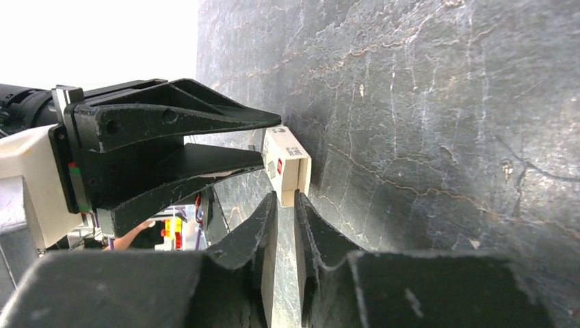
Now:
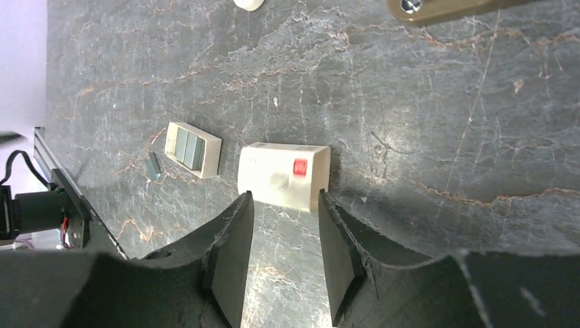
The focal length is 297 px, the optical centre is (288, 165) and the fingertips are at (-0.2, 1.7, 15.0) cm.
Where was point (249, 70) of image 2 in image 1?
[336, 51]
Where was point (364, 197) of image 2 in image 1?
[476, 240]
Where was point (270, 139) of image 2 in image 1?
[353, 138]
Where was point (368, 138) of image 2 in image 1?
[491, 146]
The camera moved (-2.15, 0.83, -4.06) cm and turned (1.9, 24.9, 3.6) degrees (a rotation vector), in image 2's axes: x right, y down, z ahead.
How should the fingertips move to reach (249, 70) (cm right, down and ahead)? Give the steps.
Match in image 1: (336, 51)
Lens distortion: small
Without the rotation = (336, 51) rotated by (-1.9, -24.9, -3.6) degrees = (197, 60)
Parallax in x = 197 - 249 = -52 px
Pixels from centre = 197 - 288 = -91 px
Depth = (focal length · move right - pixels from centre · move ahead) / parallax = (297 · (-2.15) - (-91) · (-4.06)) / (-52) = (-638.55 - 369.46) / (-52) = -1008.01 / (-52) = 19.4 cm
Right of the camera = (x - centre x) · depth / focal length = (249 - 288) · 19.4 / 297 = -2.5 cm
Down from the camera = (y - centre y) · depth / focal length = (70 - 165) · 19.4 / 297 = -6.2 cm
From the fingertips = (right, down, depth) - fingertips = (-2.5, -6.2, 19.4) - (-0.2, 1.7, 15.0) = (-2.3, -7.9, 4.4) cm
Is that point where the fingertips would close? no
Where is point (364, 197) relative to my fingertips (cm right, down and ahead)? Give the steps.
Match in image 1: (476, 240)
Lens distortion: small
Without the rotation = (476, 240) rotated by (-1.9, -24.9, -3.6) degrees = (331, 232)
Parallax in y = 232 - 197 = 35 px
Pixels from centre = 232 - 165 = 67 px
Depth = (focal length · move down - pixels from centre · move ahead) / parallax = (297 · 0.83 - 67 · (-4.06)) / 35 = (246.51 - (-272.02)) / 35 = 518.53 / 35 = 14.8 cm
Right of the camera = (x - centre x) · depth / focal length = (364 - 288) · 14.8 / 297 = 3.8 cm
Down from the camera = (y - centre y) · depth / focal length = (197 - 165) · 14.8 / 297 = 1.6 cm
From the fingertips = (right, down, depth) - fingertips = (3.8, 1.6, 14.8) - (-0.2, 1.7, 15.0) = (4.0, -0.1, -0.2) cm
Is that point where the fingertips would close? maybe
